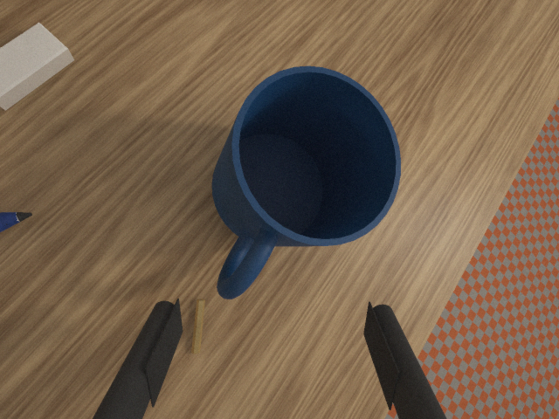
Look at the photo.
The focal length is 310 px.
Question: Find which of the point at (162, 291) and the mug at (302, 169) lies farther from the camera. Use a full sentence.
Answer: Out of the point at (162, 291) and the mug at (302, 169), the one further from the camera is the mug at (302, 169).

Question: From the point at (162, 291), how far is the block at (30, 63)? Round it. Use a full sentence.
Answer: Going straight from the point at (162, 291) to the block at (30, 63) covers 6 inches.

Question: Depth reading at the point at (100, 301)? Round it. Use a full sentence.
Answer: The distance between the lens and the point at (100, 301) is 7 inches.

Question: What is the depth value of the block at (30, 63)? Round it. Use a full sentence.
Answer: In camera coordinates, the block at (30, 63) has a depth of 7 inches.

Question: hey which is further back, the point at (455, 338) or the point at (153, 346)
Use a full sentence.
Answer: Of the point at (455, 338) and the point at (153, 346), the one farther from the camera is the point at (455, 338).

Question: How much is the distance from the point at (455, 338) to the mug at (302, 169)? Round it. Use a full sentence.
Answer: Measured point to point, the point at (455, 338) and the mug at (302, 169) are 60 inches apart.

